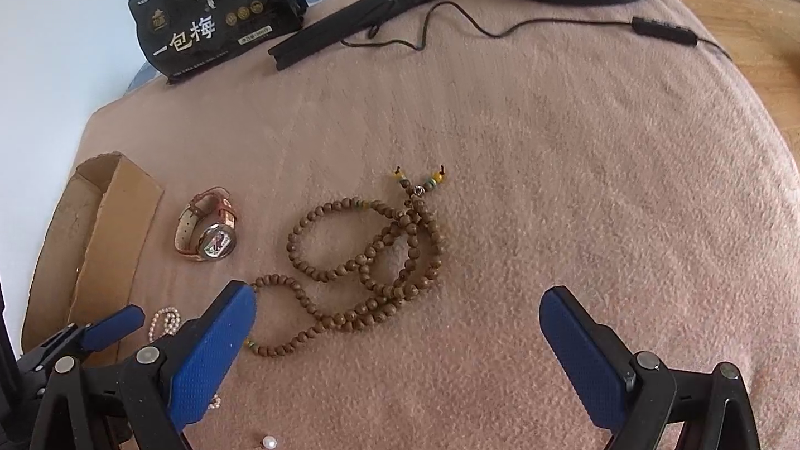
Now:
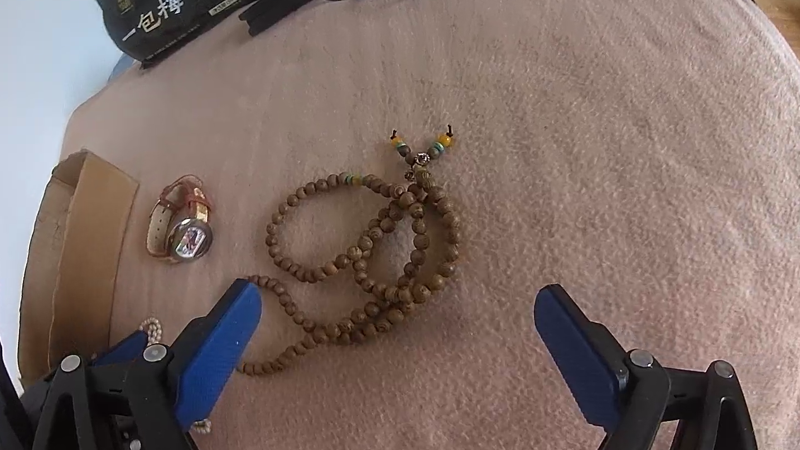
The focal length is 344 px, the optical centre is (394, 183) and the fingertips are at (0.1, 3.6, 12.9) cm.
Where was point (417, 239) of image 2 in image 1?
[411, 251]
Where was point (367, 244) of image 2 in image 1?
[372, 253]
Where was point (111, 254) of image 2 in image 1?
[133, 250]
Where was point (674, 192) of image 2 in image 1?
[620, 225]
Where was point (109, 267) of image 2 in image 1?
[129, 261]
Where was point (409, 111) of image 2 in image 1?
[411, 151]
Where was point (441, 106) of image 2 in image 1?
[437, 149]
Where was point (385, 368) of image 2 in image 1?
[379, 351]
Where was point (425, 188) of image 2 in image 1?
[420, 213]
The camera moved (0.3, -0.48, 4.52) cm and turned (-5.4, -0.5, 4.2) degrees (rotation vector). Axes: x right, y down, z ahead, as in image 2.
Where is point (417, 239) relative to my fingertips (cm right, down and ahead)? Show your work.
Same point in image 1: (411, 251)
Lens distortion: too large to triangulate
Estimated depth: about 14.0 cm
Right of the camera = (x - centre x) * depth / focal length = (417 - 394) * 14.0 / 344 = 0.9 cm
Down from the camera = (y - centre y) * depth / focal length = (239 - 183) * 14.0 / 344 = 2.3 cm
From the fingertips = (right, down, depth) - fingertips = (0.9, 2.3, 14.0) - (0.1, 3.6, 12.9) = (0.8, -1.3, 1.1) cm
Would the fingertips close on that exact spot? maybe
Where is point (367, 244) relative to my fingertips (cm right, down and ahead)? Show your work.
Same point in image 1: (372, 253)
Lens distortion: small
With the camera's turn undone = (372, 253) rotated by (5.4, 0.5, -4.2) degrees = (379, 221)
Disparity in y = 221 - 244 = -23 px
Pixels from centre = 221 - 183 = 38 px
Depth = (focal length * move down - pixels from centre * move ahead) / disparity = (344 * (-0.48) - 38 * 4.52) / (-23) = (-165.12 - 171.76) / (-23) = -336.88 / (-23) = 14.6 cm
Right of the camera = (x - centre x) * depth / focal length = (367 - 394) * 14.6 / 344 = -1.1 cm
Down from the camera = (y - centre y) * depth / focal length = (244 - 183) * 14.6 / 344 = 2.6 cm
From the fingertips = (right, down, depth) - fingertips = (-1.1, 2.6, 14.6) - (0.1, 3.6, 12.9) = (-1.2, -1.0, 1.7) cm
Would the fingertips close on that exact spot? no
